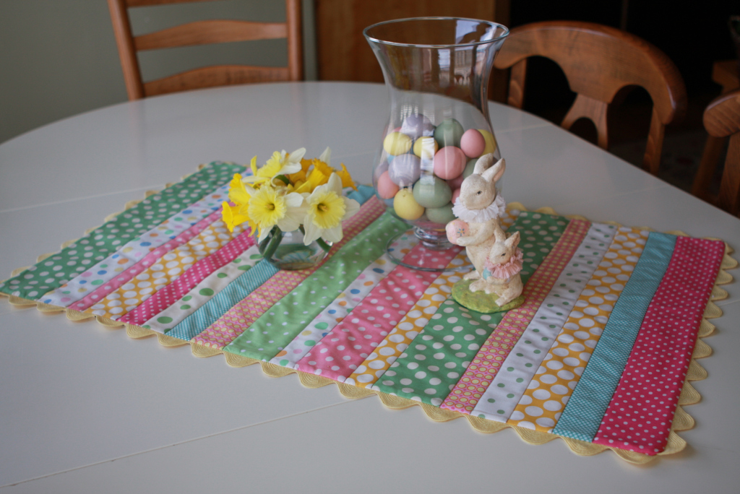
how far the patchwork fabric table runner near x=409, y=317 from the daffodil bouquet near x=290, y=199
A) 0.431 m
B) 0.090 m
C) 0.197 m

C

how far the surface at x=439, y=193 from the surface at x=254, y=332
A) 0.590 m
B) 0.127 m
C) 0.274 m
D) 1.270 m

C

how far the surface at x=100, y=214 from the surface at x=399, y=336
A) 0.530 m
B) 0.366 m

A

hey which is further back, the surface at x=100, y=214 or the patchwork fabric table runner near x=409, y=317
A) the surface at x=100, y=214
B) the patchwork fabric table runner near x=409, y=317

A

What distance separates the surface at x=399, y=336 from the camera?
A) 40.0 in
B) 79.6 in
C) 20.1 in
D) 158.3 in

A

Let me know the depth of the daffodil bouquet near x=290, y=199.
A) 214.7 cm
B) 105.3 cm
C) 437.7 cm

B

